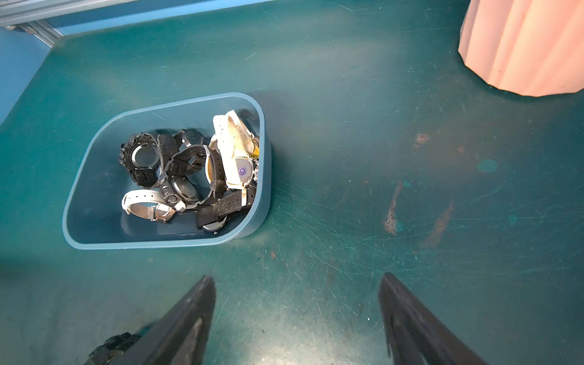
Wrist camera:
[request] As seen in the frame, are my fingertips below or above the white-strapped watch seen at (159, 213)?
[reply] Below
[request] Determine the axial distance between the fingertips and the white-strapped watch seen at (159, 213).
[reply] 153 mm
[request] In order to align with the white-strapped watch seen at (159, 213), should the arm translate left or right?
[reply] Left
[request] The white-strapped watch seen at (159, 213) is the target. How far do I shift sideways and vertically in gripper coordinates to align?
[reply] 172 mm left, then 70 mm down
